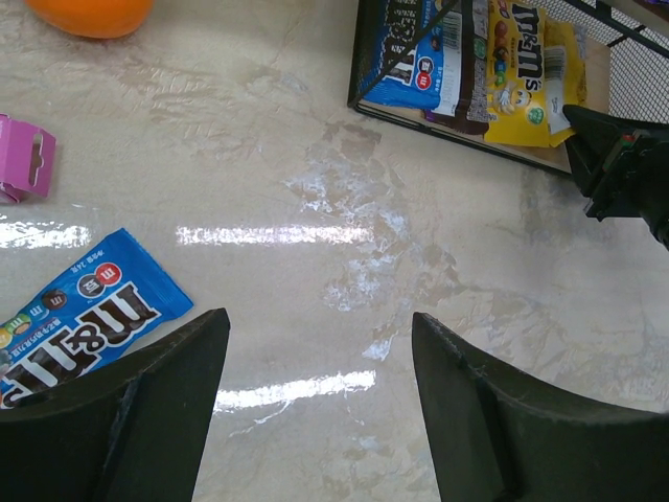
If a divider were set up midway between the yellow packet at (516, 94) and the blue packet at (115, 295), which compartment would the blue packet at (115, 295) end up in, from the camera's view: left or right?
left
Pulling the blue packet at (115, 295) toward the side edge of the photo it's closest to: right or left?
left
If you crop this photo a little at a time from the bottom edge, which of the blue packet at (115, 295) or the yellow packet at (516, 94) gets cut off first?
the blue packet
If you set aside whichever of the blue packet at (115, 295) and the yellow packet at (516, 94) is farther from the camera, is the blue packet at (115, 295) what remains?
yes
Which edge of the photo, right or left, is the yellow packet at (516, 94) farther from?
left
